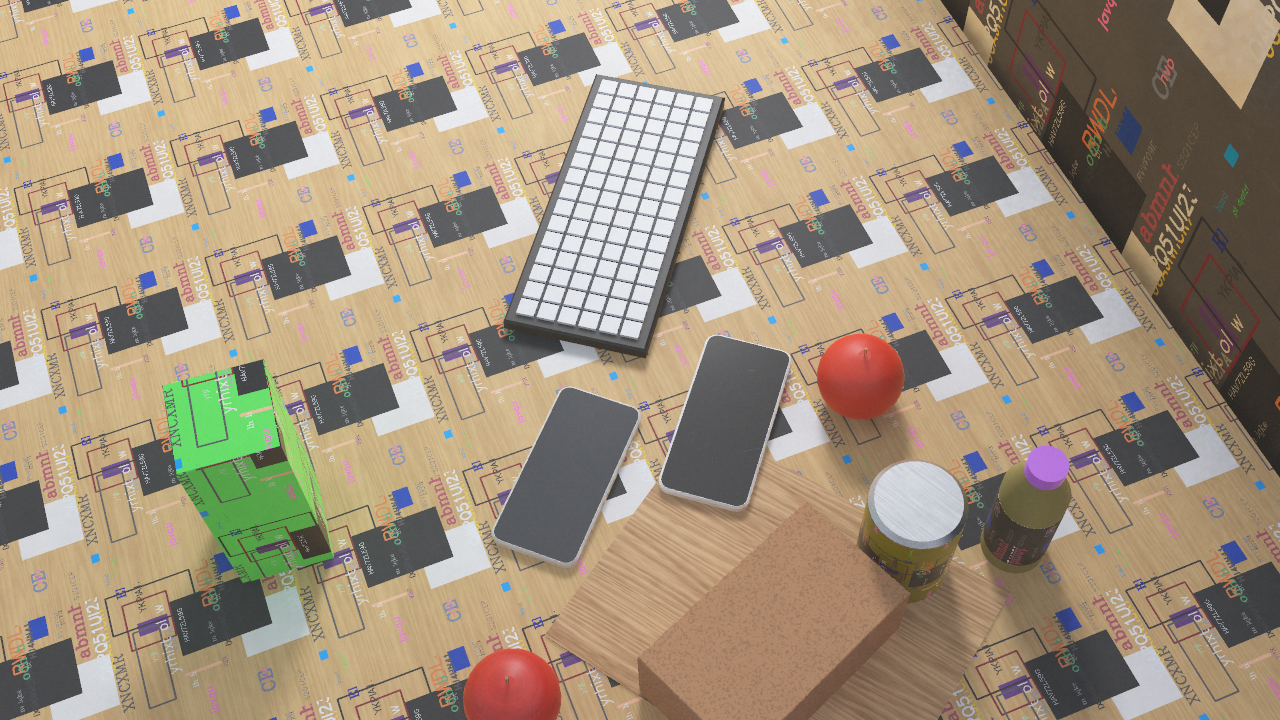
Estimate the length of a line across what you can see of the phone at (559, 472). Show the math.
Actual size: about 7.7 cm
Opposite edges: (526, 458), (608, 494)
Size in pixels = sqrt((608 - 526)^2 + (494 - 458)^2) = 90 px
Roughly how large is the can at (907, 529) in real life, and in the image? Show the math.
Actual size: about 9.1 cm
Opposite edges: (891, 575), (933, 463)
Size in pixels = sqrt((933 - 891)^2 + (575 - 463)^2) = 120 px
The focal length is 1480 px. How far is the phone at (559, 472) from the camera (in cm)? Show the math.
Depth = focal length * actual size / size in pixels = 1480 * 7.7 / 90 = 126.6 cm
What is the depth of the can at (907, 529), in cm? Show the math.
Depth = focal length * actual size / size in pixels = 1480 * 9.1 / 120 = 112.2 cm
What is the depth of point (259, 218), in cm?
139.0
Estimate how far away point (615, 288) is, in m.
1.32
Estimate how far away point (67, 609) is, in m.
1.19
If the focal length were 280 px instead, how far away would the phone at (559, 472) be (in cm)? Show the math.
Depth = focal length * actual size / size in pixels = 280 * 7.7 / 90 = 24.0 cm
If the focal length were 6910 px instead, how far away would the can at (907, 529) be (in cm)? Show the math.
Depth = focal length * actual size / size in pixels = 6910 * 9.1 / 120 = 524.0 cm
